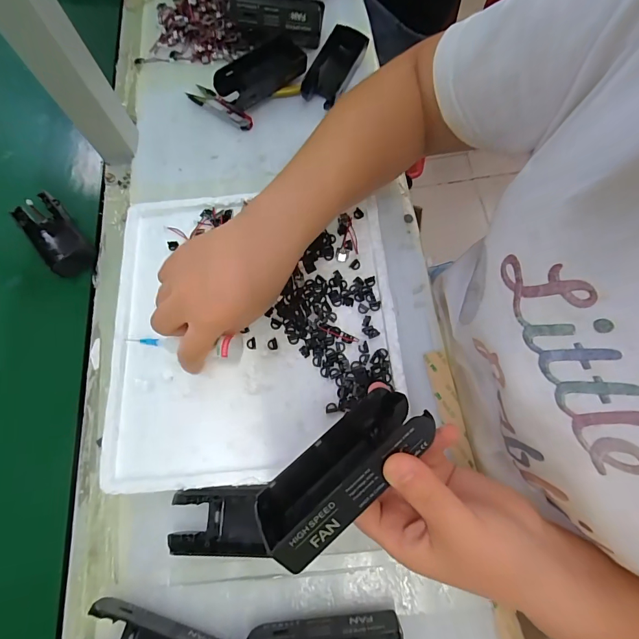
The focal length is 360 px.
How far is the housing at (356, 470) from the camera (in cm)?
20.8
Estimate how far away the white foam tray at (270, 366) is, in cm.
33.4
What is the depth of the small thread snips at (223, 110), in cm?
43.9
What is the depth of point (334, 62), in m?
0.423
